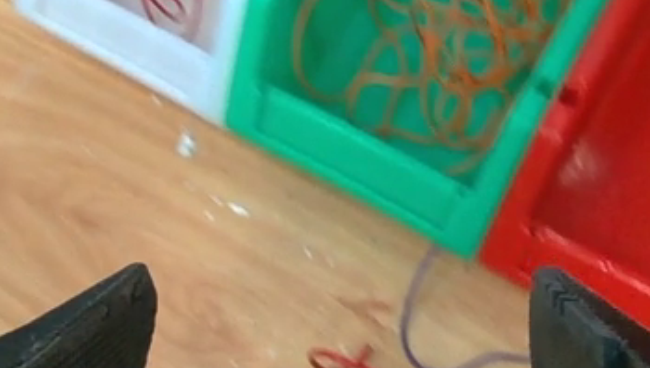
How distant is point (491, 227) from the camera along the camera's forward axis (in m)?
0.301

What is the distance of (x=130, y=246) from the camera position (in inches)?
14.36

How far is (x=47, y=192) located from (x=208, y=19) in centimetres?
11.2

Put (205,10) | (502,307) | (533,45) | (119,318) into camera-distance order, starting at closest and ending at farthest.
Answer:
(119,318) < (502,307) < (533,45) < (205,10)

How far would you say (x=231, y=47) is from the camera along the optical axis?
324 mm

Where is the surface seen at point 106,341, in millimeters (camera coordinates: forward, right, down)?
(123, -33, 24)

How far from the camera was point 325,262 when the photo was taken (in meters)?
0.351

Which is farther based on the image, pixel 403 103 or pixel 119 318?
pixel 403 103

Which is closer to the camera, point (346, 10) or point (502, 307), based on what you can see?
point (502, 307)

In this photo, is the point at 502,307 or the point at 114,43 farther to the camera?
the point at 114,43

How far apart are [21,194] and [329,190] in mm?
145

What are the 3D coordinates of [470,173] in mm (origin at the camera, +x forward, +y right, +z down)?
(349, 65, -5)

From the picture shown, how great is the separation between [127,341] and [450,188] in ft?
0.629

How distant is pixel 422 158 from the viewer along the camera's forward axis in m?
0.357

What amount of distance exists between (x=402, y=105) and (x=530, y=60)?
61 millimetres

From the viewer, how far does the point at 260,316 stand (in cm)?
34.6

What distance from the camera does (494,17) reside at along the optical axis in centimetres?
36.6

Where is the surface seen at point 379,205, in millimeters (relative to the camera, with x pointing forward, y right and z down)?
(322, 23, 9)

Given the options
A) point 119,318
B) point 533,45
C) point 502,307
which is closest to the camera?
point 119,318

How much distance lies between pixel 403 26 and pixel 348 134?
0.085 meters

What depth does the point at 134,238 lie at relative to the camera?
36.6cm

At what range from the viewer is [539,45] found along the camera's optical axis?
353mm

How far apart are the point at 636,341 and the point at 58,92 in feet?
1.138
